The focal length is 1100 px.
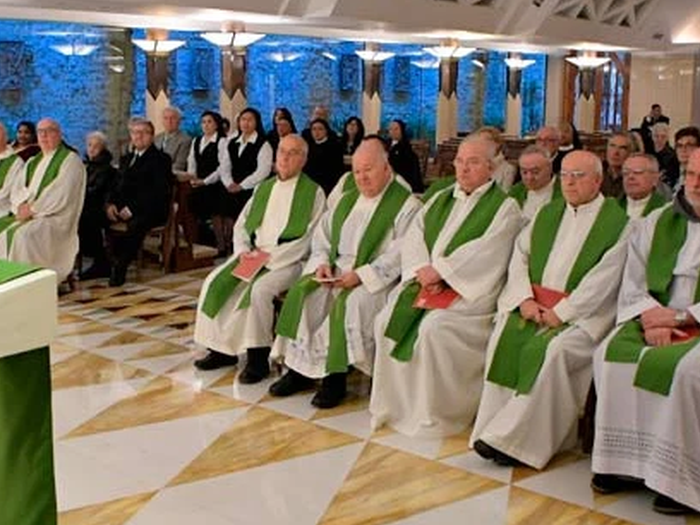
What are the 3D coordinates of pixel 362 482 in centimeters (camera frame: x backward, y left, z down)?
(-474, -5, 95)

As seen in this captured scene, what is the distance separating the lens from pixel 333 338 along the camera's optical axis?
5.86 meters

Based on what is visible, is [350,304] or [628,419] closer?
[628,419]

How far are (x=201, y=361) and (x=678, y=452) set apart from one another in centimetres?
303

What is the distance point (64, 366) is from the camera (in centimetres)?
657

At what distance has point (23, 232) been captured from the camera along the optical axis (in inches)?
342

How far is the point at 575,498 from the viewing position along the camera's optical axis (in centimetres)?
466

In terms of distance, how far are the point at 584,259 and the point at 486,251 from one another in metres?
0.56

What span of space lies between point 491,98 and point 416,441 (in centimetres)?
2160

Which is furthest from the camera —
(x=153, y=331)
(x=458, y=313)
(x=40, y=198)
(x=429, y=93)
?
(x=429, y=93)

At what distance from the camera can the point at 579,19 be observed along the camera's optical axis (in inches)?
787

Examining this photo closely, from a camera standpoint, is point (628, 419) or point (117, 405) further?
point (117, 405)

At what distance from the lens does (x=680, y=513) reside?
452cm

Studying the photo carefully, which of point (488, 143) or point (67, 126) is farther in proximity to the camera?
point (67, 126)

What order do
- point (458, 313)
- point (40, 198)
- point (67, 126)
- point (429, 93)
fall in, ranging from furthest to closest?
point (429, 93) > point (67, 126) > point (40, 198) > point (458, 313)

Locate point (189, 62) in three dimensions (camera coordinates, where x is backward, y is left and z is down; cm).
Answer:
(-1914, 282, -351)

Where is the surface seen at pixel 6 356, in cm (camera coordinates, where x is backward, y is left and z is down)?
(-264, 85, 23)

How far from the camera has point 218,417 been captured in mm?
5603

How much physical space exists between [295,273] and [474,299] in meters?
1.31

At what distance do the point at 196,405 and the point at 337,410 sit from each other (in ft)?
2.45

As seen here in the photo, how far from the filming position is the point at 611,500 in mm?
4655

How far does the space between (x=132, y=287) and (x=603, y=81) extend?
19.2m

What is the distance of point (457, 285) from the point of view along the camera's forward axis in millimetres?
5592
